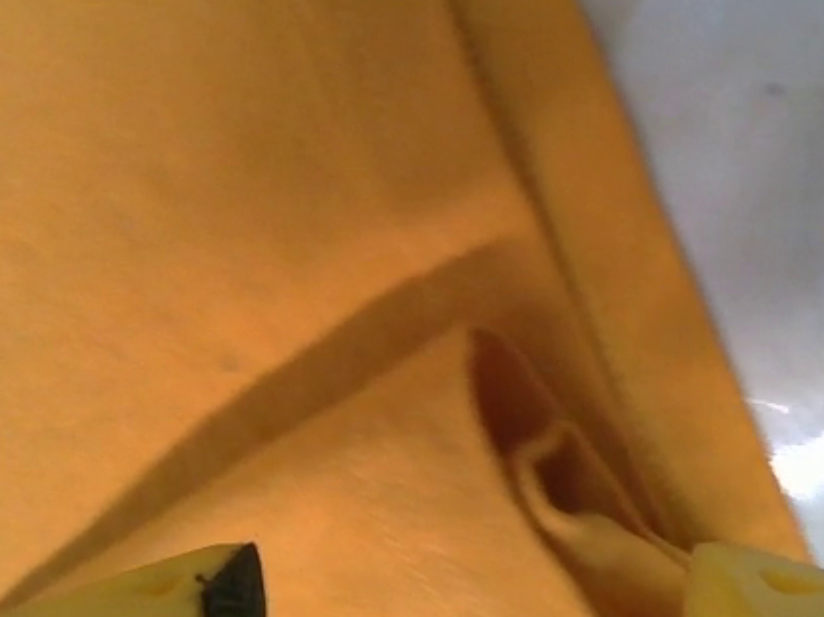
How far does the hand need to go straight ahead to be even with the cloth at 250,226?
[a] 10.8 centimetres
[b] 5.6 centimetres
b
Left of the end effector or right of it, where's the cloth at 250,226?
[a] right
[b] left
b
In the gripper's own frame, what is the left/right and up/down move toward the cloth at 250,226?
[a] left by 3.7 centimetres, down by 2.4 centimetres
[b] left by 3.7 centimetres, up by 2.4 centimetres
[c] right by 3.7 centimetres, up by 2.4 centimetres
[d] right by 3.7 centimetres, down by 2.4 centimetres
b
